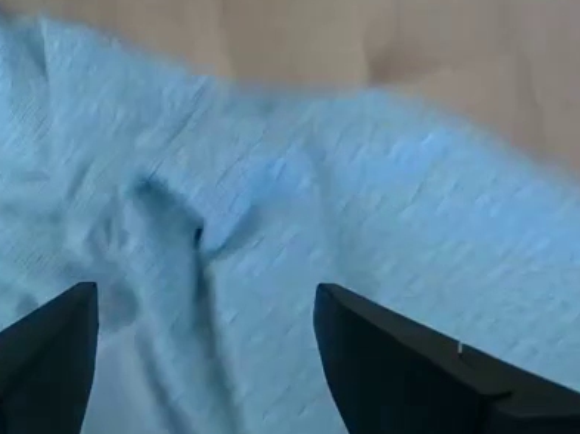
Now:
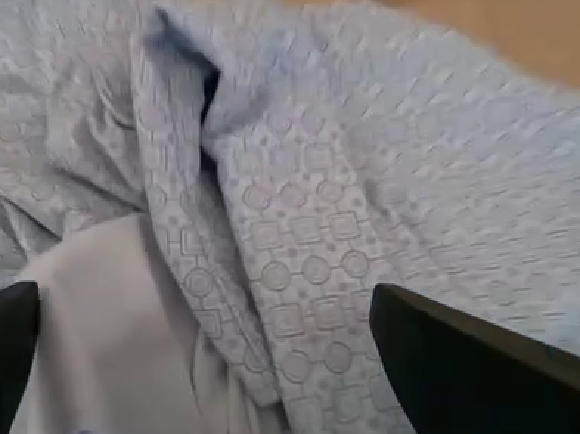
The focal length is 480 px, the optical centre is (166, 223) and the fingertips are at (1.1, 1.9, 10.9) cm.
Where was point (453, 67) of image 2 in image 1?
[462, 171]
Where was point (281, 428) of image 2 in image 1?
out of view
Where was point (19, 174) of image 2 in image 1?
[43, 277]
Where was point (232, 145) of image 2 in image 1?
[222, 271]
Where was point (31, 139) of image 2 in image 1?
[52, 240]
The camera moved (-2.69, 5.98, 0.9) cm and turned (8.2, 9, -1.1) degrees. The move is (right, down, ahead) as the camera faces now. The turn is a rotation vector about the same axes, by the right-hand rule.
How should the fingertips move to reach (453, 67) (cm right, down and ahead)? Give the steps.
In image 1: (462, 171)
Lens distortion: small
With the camera's turn undone = (462, 171) rotated by (-8.2, -9, 1.1) degrees = (366, 246)
Parallax in y = 246 - 67 = 179 px
Pixels from centre = 246 - 223 = 23 px
Depth = (focal length * move down - pixels from centre * move ahead) / parallax = (480 * 5.98 - 23 * 0.9) / 179 = (2870.4 - 20.7) / 179 = 2849.7 / 179 = 15.9 cm
Right of the camera ~ 9.6 cm
Down from the camera ~ -5.3 cm
From the fingertips = (right, down, depth) - fingertips = (9.6, -5.3, 15.9) - (1.1, 1.9, 10.9) = (8.5, -7.2, 5.0) cm
Would closing now pinch that exact spot? no
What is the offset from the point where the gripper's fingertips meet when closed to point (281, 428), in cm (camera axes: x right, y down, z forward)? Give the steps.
In image 1: out of view, so can't triangulate
Depth ~ 12.8 cm
Right of the camera = (x - centre x) * depth / focal length = (281 - 166) * 12.8 / 480 = 3.1 cm
Down from the camera = (y - centre y) * depth / focal length = (428 - 223) * 12.8 / 480 = 5.5 cm
From the fingertips = (right, down, depth) - fingertips = (3.1, 5.5, 12.8) - (1.1, 1.9, 10.9) = (2.0, 3.6, 1.9) cm
Would closing now pinch that exact spot? no
